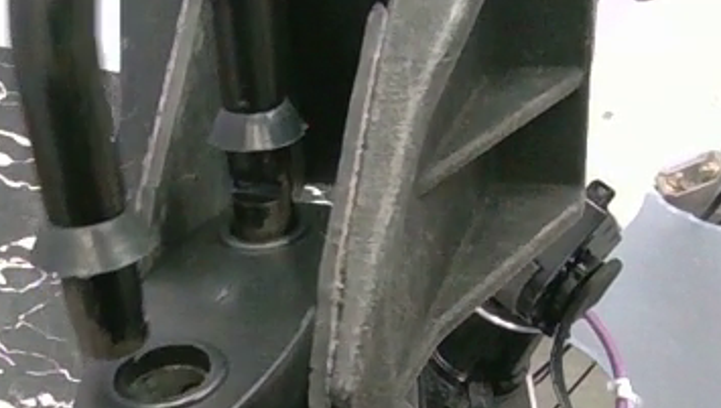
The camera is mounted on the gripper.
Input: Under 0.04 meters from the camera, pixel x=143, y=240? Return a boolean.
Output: False
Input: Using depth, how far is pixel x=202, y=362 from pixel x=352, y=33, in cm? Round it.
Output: 8 centimeters
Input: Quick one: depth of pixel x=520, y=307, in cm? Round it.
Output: 47 centimeters
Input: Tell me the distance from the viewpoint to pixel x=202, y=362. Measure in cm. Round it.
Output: 10 centimeters
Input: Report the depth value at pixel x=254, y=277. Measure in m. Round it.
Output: 0.11 meters
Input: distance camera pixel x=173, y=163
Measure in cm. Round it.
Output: 12 centimeters
